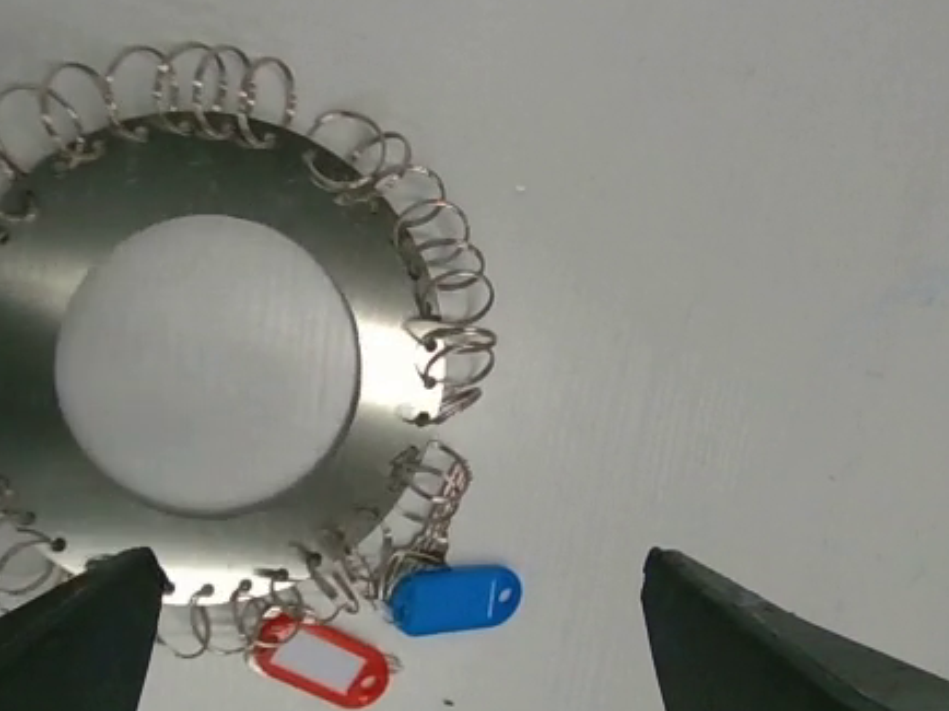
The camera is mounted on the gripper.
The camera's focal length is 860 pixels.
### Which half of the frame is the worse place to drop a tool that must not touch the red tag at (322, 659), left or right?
left

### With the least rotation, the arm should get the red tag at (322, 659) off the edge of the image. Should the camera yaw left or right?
right

